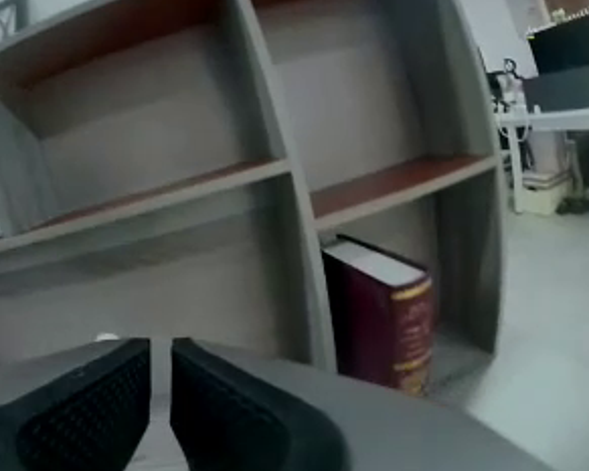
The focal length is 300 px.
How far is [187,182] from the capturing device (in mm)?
319

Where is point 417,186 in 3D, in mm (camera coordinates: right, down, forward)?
(134, -48, 346)

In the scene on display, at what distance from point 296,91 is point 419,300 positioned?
296 millimetres

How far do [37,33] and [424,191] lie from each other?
44.0cm

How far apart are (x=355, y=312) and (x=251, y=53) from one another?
288 millimetres

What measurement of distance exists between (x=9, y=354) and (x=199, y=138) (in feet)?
1.680

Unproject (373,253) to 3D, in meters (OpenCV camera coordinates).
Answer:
(0.086, 0.020, 0.356)

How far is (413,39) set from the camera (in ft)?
1.299

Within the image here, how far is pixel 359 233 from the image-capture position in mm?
485

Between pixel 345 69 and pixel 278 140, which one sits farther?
pixel 345 69

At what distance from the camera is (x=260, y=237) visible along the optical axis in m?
0.446

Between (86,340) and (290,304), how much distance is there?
33.4 cm

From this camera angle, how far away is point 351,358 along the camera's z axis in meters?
0.392

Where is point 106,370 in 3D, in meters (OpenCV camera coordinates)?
(-0.051, 0.042, 0.075)

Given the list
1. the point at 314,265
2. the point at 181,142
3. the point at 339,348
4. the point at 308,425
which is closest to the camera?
the point at 308,425

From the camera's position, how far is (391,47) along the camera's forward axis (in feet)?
1.414

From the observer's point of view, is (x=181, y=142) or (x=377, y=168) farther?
(x=377, y=168)

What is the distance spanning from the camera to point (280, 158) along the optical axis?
0.316 meters

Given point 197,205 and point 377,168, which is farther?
point 377,168

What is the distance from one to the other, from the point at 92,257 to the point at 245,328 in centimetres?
26.1

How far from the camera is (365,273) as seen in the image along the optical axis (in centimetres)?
31.2

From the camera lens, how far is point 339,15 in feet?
1.304

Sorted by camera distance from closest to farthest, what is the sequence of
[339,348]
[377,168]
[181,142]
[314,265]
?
[314,265] → [181,142] → [339,348] → [377,168]
